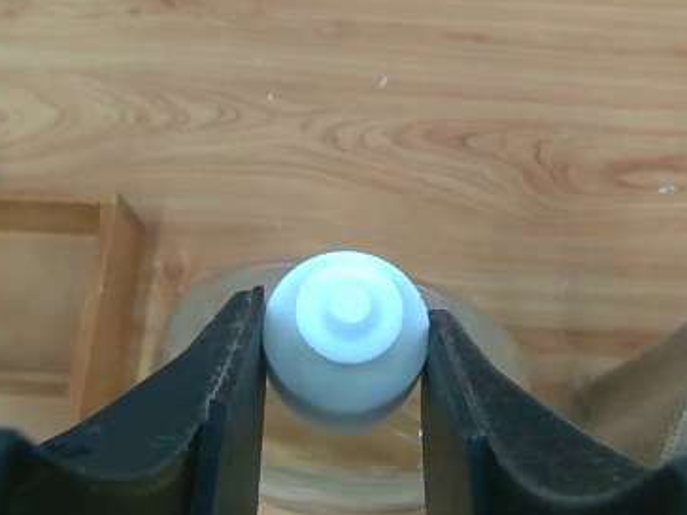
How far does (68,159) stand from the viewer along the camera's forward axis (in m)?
0.40

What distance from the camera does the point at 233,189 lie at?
1.297 feet

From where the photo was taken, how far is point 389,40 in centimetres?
42.4

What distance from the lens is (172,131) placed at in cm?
40.8

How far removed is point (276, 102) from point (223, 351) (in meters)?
0.32

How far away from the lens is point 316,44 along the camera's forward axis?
0.42m

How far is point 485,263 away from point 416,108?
0.319 ft

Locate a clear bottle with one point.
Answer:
[304, 461]

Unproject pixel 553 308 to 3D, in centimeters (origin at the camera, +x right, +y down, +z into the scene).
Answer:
(10.6, 2.5, 37.1)

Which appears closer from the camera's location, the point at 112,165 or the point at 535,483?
the point at 535,483

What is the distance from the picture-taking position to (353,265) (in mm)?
130

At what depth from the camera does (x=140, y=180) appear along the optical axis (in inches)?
15.68

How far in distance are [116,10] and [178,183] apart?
4.86 inches

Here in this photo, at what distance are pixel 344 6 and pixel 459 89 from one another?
0.286 feet

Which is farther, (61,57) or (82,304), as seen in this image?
(61,57)

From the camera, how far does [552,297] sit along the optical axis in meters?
0.37

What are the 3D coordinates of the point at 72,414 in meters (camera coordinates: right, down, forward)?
(-0.114, 0.066, 0.314)
